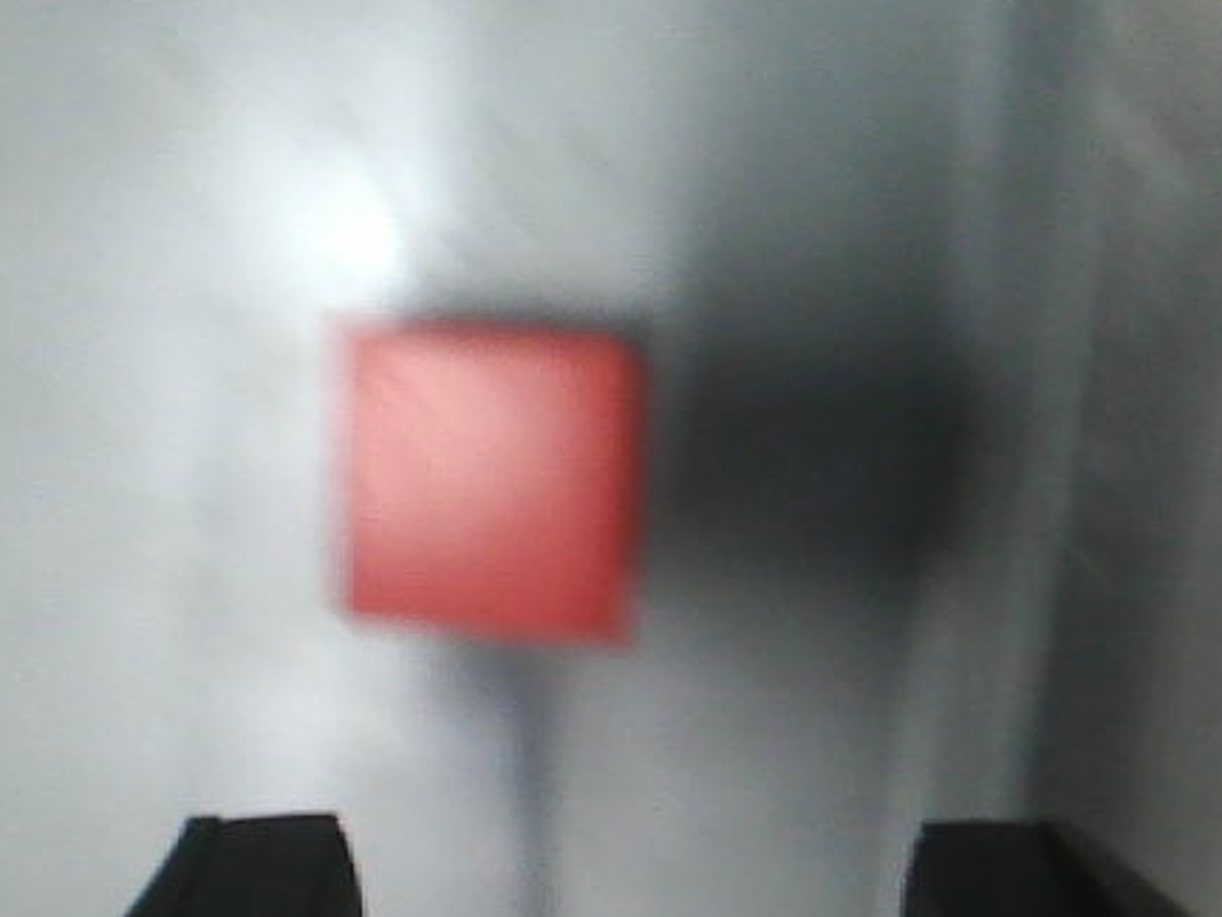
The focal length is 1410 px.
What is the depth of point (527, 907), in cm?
21.4
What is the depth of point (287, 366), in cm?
19.8
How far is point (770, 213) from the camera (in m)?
0.19
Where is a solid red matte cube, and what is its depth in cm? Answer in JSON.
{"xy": [490, 479], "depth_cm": 17.0}
